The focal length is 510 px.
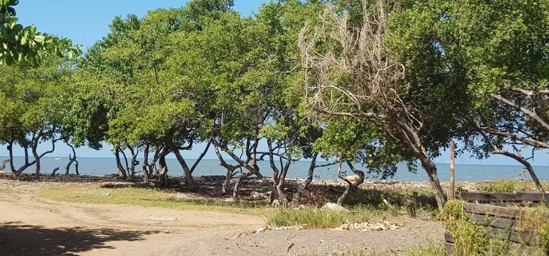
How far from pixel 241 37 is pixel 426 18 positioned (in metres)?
9.70

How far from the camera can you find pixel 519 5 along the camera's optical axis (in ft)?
44.4

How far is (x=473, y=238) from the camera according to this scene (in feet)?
24.7

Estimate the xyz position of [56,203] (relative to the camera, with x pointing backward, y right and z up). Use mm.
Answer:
(-21281, -9156, -3173)

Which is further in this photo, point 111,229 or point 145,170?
point 145,170

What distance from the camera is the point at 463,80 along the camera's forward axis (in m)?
14.9

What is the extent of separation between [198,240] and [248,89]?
34.7ft

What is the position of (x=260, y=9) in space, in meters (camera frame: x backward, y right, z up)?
(-23.86, -0.68, 5.56)

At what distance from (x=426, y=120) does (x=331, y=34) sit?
4.49 m

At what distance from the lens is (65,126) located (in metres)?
33.3

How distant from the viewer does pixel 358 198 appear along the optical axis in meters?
25.9

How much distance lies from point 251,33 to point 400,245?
48.2 feet

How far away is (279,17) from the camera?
78.7ft

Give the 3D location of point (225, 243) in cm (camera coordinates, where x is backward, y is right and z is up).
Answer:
(-1081, -105, -247)

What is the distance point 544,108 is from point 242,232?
974cm

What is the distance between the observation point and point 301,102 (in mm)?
18094

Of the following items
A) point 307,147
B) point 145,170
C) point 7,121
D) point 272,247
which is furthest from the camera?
point 145,170

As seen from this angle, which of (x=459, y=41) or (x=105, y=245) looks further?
(x=459, y=41)

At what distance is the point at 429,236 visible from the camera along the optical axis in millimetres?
9766

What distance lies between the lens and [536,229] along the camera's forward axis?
719 centimetres

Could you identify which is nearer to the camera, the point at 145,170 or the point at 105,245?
the point at 105,245

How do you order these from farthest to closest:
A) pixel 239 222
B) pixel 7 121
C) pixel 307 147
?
1. pixel 7 121
2. pixel 307 147
3. pixel 239 222

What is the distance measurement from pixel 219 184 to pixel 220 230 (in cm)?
2165
